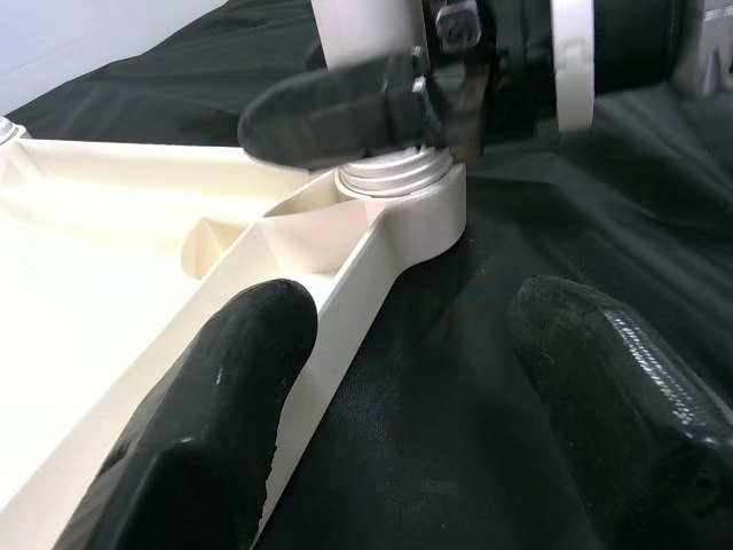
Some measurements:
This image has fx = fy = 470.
Input: Give me the depth of the surface at x=262, y=391.
Output: ~7.1 centimetres.
Input: which is nearer, the surface at x=10, y=186 or the surface at x=101, y=280
Output: The surface at x=101, y=280.
Input: What's the depth to the surface at x=266, y=256?
Output: ~19.3 centimetres.
Input: Please compute the straight-line distance between the surface at x=10, y=186 and the surface at x=262, y=391.
Output: ~31.1 centimetres.
Input: Kindly provide the distance between the surface at x=584, y=173 and the surface at x=266, y=256.
Output: ~14.9 centimetres.
Input: For this image, determine the depth of the surface at x=262, y=338.
Output: ~7.6 centimetres.
Input: Is the surface at x=584, y=173 at less than 47 centimetres from the camera? Reply YES or NO.
Output: YES.
Input: Give me the range from the camera to the surface at x=711, y=131.
Output: ~21.7 centimetres.
